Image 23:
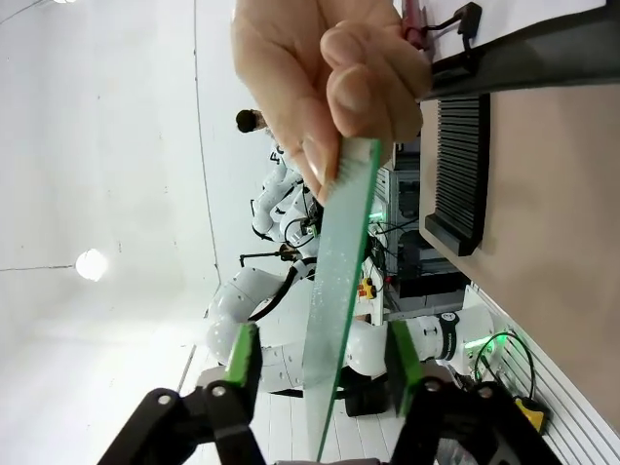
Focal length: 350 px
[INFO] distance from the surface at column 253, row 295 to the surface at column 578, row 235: 0.76 meters
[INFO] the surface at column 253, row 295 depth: 0.91 meters
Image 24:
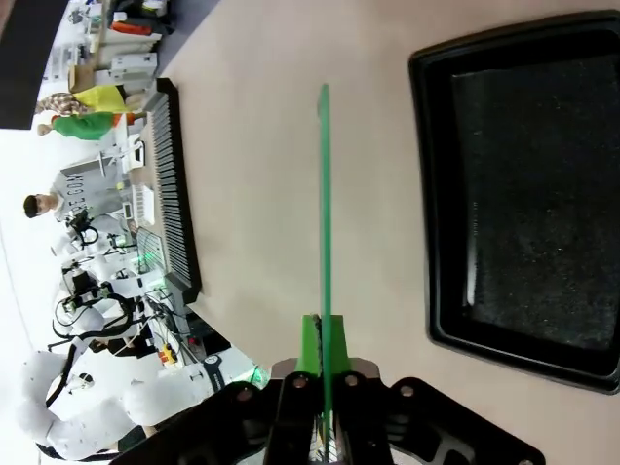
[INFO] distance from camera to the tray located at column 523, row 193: 0.17 meters
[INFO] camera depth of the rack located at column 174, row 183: 0.68 meters
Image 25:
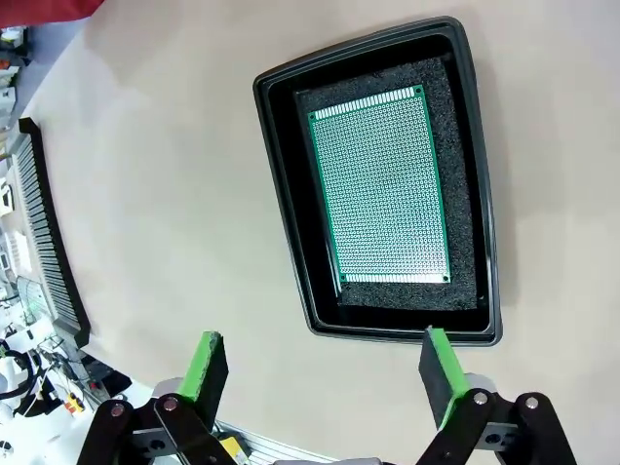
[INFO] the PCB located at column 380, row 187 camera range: 0.22 meters
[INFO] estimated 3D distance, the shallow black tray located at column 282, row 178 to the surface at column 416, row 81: 0.11 meters
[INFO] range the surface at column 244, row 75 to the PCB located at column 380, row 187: 0.14 meters
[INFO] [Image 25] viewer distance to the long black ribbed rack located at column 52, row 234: 0.55 meters
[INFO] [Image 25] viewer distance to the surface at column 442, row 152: 0.19 meters
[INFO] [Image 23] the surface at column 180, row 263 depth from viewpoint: 5.39 meters
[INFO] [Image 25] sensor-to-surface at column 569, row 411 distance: 0.18 meters
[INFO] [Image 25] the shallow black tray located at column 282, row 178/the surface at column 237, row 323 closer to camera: the shallow black tray located at column 282, row 178
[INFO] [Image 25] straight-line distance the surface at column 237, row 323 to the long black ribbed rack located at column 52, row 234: 0.49 meters
